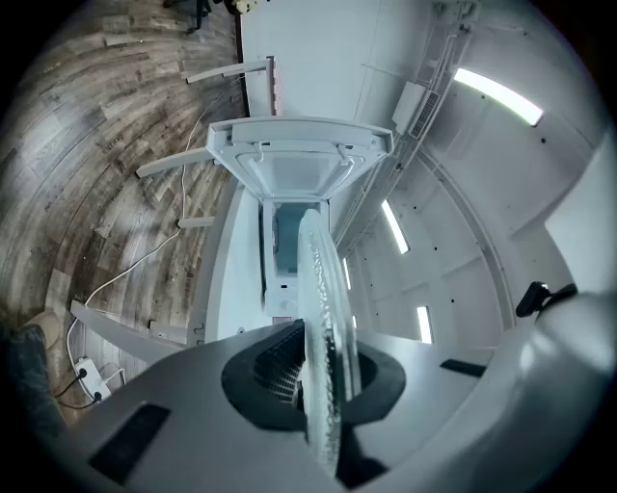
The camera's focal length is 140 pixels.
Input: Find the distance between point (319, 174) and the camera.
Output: Approx. 0.30 metres
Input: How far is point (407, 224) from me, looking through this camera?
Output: Approx. 3.02 metres
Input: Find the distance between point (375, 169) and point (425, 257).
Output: Approx. 2.33 metres
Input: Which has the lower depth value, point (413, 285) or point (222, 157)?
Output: Point (222, 157)
